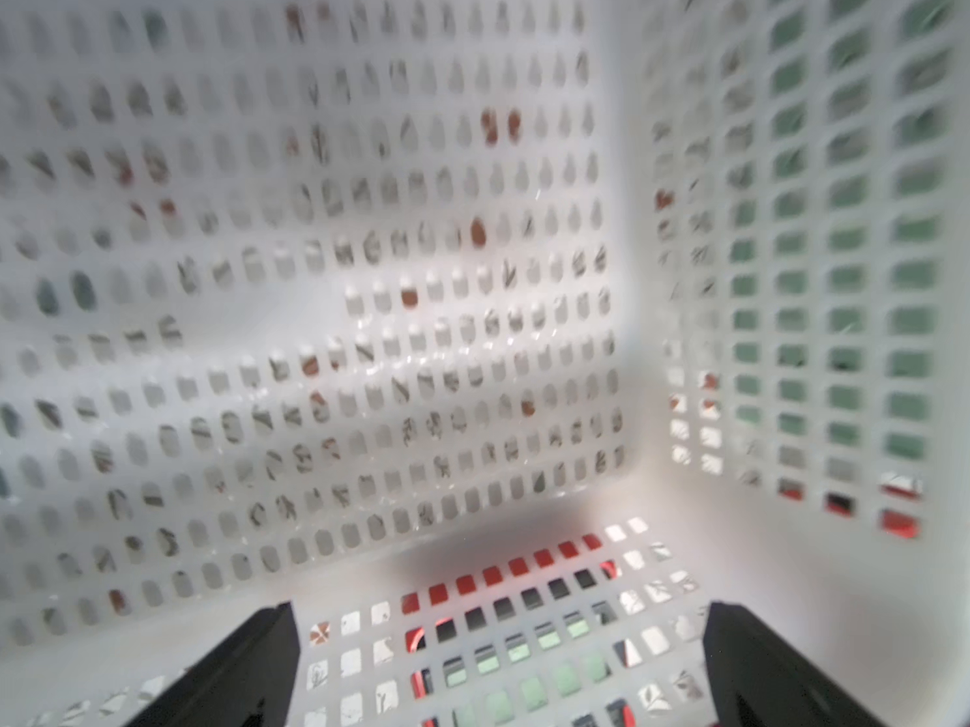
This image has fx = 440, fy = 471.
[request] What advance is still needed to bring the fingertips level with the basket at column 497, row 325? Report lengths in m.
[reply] 0.092 m
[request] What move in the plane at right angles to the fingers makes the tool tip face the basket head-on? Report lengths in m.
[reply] Right 0.002 m and up 0.031 m
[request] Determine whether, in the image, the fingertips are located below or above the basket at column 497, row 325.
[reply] Below
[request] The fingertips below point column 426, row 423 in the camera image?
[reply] Yes
